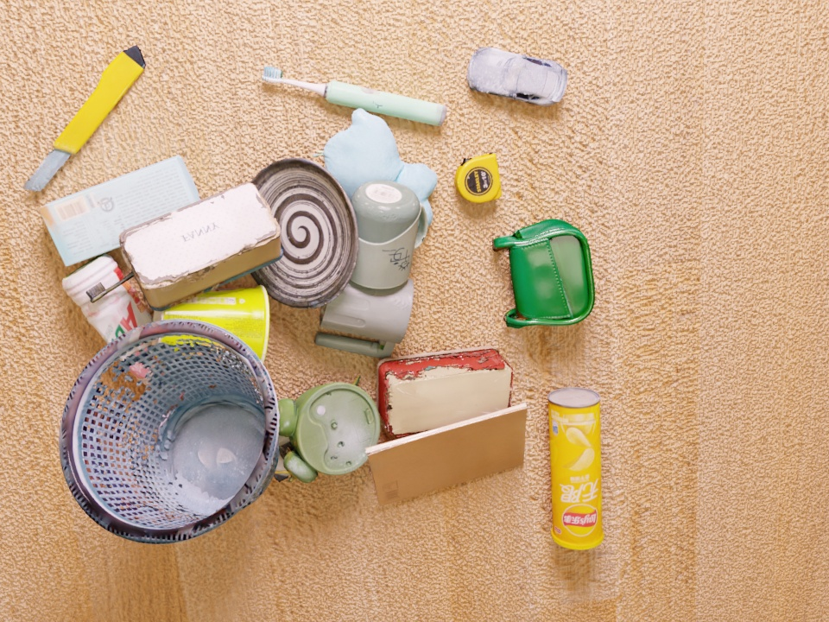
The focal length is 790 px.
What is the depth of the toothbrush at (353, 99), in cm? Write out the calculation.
Edge pixels: (262, 76), (445, 117)
Physical span across the view ≈ 22.3 cm
Span in the image = √((445 - 262)² + (117 - 76)²) = 188 px
Depth = focal length · physical span / span in the image = 790 · 22.3 / 188 = 93.7 cm
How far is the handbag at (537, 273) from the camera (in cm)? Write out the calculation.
Edge pixels: (545, 219), (545, 325)
Physical span across the view ≈ 13.5 cm
Span in the image = 325 - 219 = 106 px
Depth = focal length · physical span / span in the image = 790 · 13.5 / 106 = 100.6 cm
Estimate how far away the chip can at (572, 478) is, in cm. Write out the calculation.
Edge pixels: (573, 386), (577, 550)
Physical span across the view ≈ 22.3 cm
Span in the image = √((577 - 573)² + (550 - 386)²) = 164 px
Depth = focal length · physical span / span in the image = 790 · 22.3 / 164 = 107.4 cm
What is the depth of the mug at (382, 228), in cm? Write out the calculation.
Edge pixels: (387, 180), (386, 289)
Physical span across the view ≈ 12.9 cm
Span in the image = √((387 - 386)² + (289 - 180)²) = 109 px
Depth = focal length · physical span / span in the image = 790 · 12.9 / 109 = 93.5 cm
